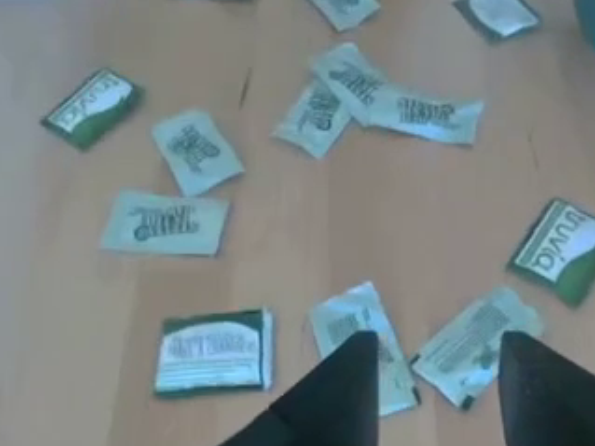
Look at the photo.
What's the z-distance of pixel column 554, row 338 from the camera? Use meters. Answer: It's 0.261 meters away.
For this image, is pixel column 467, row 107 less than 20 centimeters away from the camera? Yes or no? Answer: no
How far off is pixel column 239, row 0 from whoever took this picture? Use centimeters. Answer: It's 43.1 centimeters away.
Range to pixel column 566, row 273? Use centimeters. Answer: Looks like 27.7 centimeters.
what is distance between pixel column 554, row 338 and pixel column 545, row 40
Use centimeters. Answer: My estimate is 20.5 centimeters.
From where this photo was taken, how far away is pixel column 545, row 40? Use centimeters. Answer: 37.1 centimeters, roughly.
